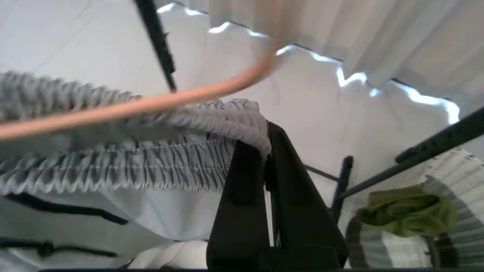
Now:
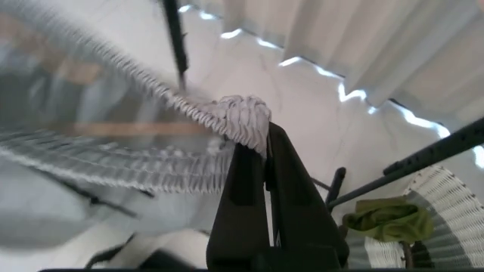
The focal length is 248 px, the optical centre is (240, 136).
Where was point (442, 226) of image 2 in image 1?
[462, 209]
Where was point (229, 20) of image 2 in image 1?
[215, 13]
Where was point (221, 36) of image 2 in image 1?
[209, 31]
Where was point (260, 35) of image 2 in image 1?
[250, 26]
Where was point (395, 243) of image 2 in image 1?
[416, 238]
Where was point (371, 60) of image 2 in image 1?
[369, 40]
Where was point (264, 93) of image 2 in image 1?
[259, 85]
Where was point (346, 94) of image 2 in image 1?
[346, 78]
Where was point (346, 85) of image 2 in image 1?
[345, 68]
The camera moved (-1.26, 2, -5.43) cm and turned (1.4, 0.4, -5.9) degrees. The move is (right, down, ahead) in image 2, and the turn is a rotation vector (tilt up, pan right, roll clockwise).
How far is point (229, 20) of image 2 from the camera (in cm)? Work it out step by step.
In image 1: (215, 13)
Lens distortion: small
Without the rotation = (215, 13) rotated by (-1.4, -0.4, 5.9) degrees = (226, 18)
Parallax in x = 226 − 229 = -3 px, too small to triangulate
Depth by eye ≈ 146.9 cm
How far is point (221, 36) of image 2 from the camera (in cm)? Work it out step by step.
In image 1: (209, 31)
Lens distortion: small
Without the rotation = (209, 31) rotated by (-1.4, -0.4, 5.9) degrees = (218, 35)
Parallax in x = 218 − 221 = -3 px, too small to triangulate
Depth by eye ≈ 154.9 cm
